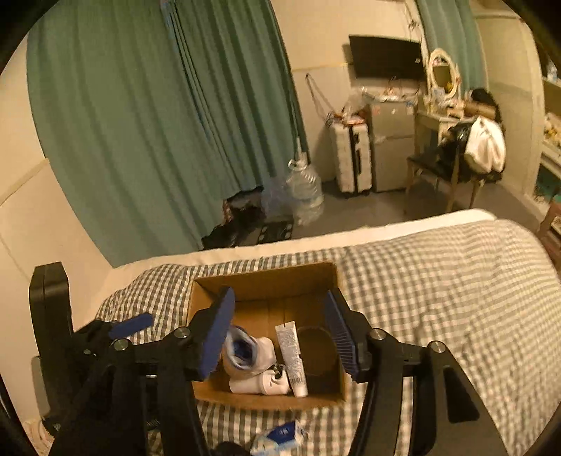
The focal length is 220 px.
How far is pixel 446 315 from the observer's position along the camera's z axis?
0.266 meters

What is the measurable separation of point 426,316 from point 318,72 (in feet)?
6.592

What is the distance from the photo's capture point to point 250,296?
1.243 feet

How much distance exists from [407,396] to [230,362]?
0.873 feet

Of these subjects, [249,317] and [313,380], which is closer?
[313,380]

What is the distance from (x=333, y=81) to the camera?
155.4 centimetres

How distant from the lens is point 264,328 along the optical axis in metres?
0.352

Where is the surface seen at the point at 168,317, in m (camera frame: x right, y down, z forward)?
(-0.245, 0.185, 0.404)

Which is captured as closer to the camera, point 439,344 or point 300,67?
point 439,344

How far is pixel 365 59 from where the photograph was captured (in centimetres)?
134.1

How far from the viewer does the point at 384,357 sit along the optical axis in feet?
0.207

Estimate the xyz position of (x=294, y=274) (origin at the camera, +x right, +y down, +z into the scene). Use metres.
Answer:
(0.024, 0.064, 0.335)

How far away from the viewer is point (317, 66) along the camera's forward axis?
1473 millimetres

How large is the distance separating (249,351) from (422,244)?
0.375 metres

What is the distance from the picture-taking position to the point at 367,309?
0.315 metres

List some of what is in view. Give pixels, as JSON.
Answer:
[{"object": "tube", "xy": [292, 354]}]

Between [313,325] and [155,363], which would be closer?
[155,363]

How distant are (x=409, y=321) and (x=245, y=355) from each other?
10.35 inches
